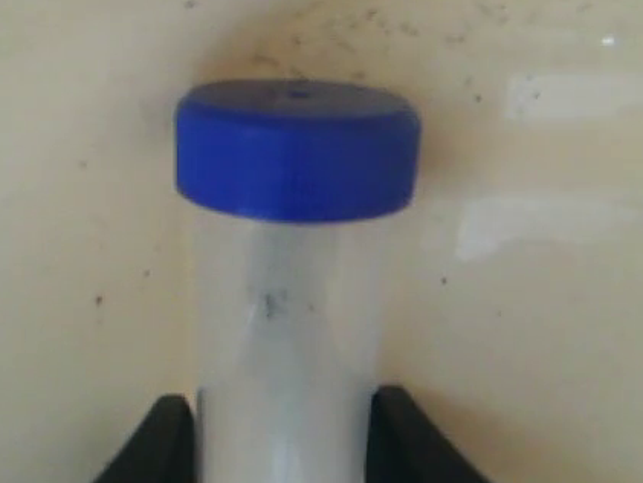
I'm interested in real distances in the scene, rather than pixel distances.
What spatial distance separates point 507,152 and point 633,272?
0.025 meters

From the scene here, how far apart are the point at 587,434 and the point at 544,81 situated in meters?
0.053

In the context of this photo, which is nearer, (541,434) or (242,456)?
(242,456)

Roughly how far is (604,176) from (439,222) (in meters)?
0.023

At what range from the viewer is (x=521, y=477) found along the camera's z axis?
0.121 meters

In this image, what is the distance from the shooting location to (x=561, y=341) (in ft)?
0.376

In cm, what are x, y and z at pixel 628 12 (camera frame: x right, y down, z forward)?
(3.9, -2.9, 9.9)

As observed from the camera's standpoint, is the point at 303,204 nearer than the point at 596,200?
Yes

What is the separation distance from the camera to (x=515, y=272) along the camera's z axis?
0.373ft

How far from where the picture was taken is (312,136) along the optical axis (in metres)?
0.086

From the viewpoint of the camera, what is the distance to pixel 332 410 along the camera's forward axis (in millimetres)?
105

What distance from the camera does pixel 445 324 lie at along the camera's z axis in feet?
0.386

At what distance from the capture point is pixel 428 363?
120 mm

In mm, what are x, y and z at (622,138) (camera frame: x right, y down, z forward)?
(41, -14, 106)

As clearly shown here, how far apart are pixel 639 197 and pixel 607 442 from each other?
0.038 metres

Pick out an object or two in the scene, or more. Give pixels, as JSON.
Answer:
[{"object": "clear tube", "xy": [284, 304]}]

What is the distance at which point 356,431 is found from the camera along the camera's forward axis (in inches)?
4.29
